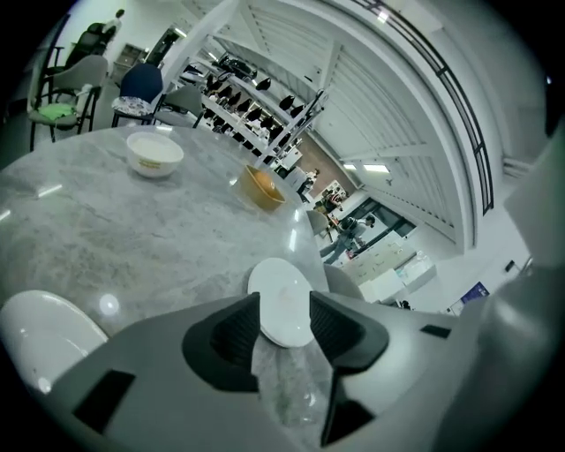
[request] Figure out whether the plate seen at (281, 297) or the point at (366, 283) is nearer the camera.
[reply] the plate seen at (281, 297)
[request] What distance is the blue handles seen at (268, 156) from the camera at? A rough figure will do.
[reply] no blue handles in this image
